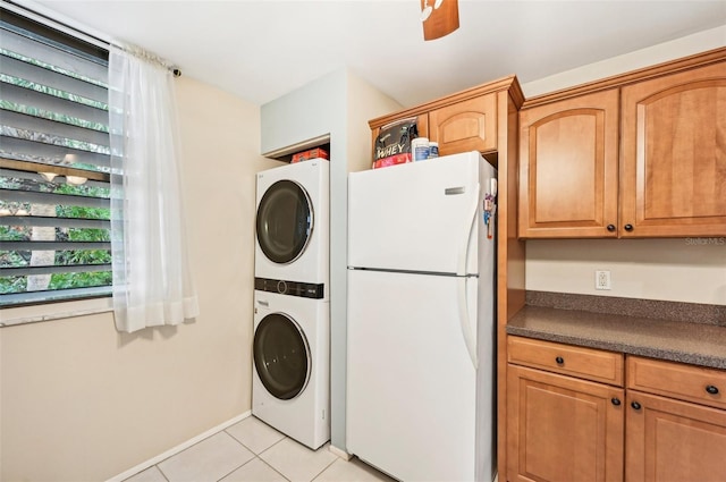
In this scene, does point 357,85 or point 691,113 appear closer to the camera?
point 691,113

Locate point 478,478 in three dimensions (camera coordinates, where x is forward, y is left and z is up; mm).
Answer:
(1421, -537, -1105)

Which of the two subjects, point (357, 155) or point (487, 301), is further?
point (357, 155)

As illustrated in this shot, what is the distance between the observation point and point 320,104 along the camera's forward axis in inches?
81.2

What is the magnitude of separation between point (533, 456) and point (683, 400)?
2.20 feet

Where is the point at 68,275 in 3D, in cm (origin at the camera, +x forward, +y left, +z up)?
(159, 153, -18)

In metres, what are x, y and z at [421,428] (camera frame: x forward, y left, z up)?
(1.53, -0.29, -0.94)

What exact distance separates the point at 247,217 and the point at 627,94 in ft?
8.05

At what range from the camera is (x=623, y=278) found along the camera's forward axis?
1791 millimetres

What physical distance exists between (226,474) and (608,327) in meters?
2.24

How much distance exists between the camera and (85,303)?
1.60 m

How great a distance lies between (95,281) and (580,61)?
10.3 feet

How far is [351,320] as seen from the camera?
1.83 m

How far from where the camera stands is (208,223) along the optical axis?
7.02 ft

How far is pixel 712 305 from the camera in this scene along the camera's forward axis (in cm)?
156

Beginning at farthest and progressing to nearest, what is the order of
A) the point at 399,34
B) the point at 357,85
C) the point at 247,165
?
the point at 247,165 → the point at 357,85 → the point at 399,34

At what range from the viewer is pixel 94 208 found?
167 cm

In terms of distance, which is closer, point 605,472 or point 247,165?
point 605,472

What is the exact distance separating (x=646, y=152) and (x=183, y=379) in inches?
116

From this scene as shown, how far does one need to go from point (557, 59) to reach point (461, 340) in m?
1.81

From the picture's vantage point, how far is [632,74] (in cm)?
152

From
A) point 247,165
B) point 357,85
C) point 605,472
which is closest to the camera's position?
point 605,472

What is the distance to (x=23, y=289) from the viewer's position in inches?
57.2
